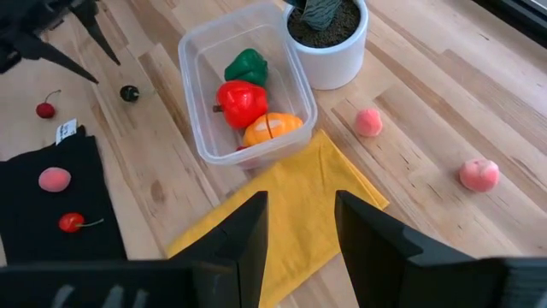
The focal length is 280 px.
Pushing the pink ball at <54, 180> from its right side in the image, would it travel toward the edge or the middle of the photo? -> The edge.
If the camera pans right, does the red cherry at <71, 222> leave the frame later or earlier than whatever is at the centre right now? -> Earlier.
